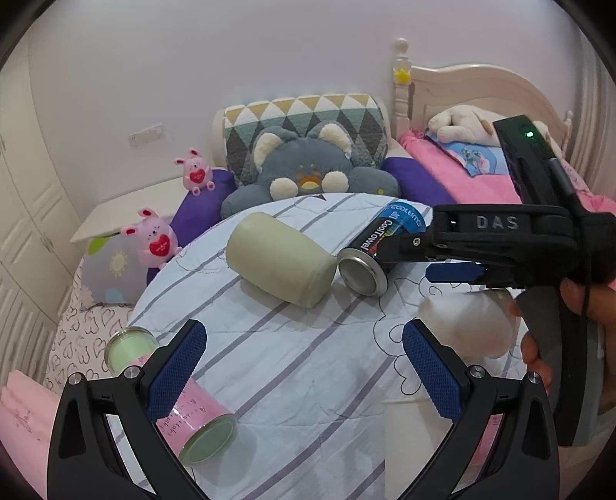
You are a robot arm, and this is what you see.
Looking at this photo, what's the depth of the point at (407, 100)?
87.7 cm
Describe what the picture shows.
A gripper is held over a cloth-covered surface with several cylindrical containers lying on it, in a bedroom with plush toys and a bed behind, while a hand holds another black device on the right.
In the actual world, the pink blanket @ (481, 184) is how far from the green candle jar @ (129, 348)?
101.4 cm
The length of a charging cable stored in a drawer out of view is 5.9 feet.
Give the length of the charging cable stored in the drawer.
5.9 feet
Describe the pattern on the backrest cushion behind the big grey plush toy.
It has a pattern of triangles in several colours.
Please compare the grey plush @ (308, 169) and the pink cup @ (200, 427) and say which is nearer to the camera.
The pink cup
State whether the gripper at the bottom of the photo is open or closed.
The gripper is open.
